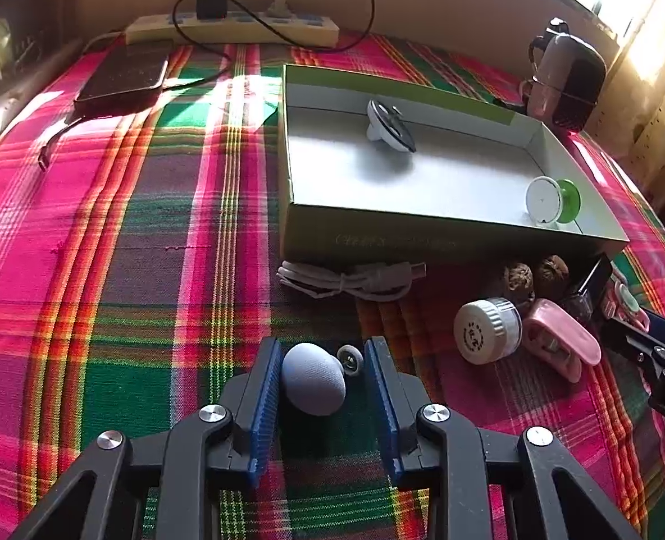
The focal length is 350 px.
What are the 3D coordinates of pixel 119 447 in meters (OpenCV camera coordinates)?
(-0.048, 0.041, 0.060)

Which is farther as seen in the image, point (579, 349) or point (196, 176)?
point (196, 176)

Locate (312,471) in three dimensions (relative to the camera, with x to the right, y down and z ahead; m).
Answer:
(-0.006, 0.071, 0.107)

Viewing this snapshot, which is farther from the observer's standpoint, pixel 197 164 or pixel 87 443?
pixel 197 164

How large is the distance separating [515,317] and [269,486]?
116 millimetres

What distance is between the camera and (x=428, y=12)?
0.426 m

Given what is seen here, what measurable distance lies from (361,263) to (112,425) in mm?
127

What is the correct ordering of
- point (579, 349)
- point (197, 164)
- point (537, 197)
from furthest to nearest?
point (537, 197) → point (197, 164) → point (579, 349)

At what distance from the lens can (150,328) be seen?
0.124m

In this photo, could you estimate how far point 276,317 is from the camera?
139 mm

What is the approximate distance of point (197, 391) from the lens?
4.53 inches

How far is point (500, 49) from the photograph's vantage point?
48.3 cm

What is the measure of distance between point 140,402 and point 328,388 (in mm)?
70

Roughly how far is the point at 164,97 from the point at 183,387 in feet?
0.733

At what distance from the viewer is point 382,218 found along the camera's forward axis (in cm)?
13.7

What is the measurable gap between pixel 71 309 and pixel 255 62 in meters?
0.287

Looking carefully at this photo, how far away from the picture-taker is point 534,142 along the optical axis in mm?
275

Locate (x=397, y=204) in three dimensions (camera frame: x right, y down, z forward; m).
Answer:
(0.038, -0.038, 0.194)

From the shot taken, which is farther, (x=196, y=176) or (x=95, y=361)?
(x=196, y=176)

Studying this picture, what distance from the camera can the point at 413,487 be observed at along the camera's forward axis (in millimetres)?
67

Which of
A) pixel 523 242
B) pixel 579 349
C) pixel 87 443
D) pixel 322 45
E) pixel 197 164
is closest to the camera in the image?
pixel 87 443

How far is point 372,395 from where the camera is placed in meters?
0.100

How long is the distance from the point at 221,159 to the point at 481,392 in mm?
187
